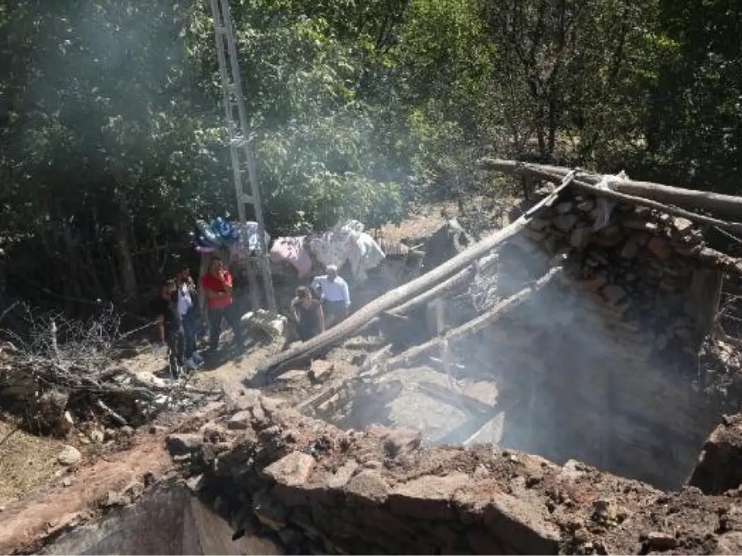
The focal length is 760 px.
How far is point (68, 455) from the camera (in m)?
8.18
